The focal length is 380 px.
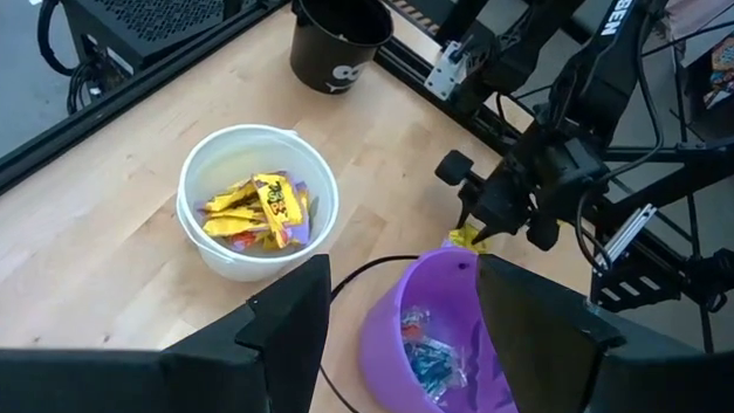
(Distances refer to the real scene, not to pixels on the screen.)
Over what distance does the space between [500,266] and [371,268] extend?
0.412m

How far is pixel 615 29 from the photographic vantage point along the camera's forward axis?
1.329 ft

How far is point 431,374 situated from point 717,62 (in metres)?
4.577

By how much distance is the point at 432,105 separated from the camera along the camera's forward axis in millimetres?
716

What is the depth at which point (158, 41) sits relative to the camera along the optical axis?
863 mm

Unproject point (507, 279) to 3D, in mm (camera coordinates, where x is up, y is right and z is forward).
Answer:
(-17, 32, 87)

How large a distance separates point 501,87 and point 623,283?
1.765ft

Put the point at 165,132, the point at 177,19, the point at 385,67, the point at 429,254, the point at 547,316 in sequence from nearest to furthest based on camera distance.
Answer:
the point at 547,316 → the point at 429,254 → the point at 165,132 → the point at 385,67 → the point at 177,19

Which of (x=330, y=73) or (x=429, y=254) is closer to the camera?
(x=429, y=254)

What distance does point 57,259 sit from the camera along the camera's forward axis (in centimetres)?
36.4

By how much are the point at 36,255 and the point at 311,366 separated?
40.7 centimetres

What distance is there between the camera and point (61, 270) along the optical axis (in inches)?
14.21

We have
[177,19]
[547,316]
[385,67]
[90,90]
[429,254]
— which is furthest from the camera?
[90,90]

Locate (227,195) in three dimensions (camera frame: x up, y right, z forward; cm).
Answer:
(1.1, -14.3, 39.1)

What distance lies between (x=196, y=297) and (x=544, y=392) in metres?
0.395

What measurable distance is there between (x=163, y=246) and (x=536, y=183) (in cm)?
42.6

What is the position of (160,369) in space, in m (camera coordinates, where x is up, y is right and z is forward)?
(-0.015, -0.019, 0.035)

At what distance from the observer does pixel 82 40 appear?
92.2 centimetres

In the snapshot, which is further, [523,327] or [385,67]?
[385,67]

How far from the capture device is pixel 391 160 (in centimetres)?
60.7

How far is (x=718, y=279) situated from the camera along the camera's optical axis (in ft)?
2.426

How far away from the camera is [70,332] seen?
342mm

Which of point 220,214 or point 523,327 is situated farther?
point 220,214
